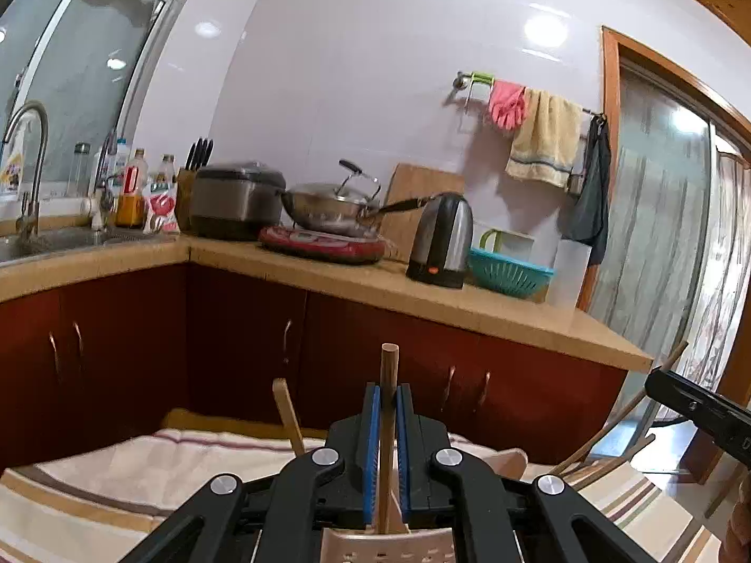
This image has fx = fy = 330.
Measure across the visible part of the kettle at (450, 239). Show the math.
True span ≈ 13.4 cm
Edge pixels: (416, 232), (470, 244)
Span in the image = √((470 − 416)² + (244 − 232)²) = 55 px
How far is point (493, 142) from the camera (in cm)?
102.4
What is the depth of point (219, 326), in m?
0.736
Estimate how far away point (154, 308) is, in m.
0.620
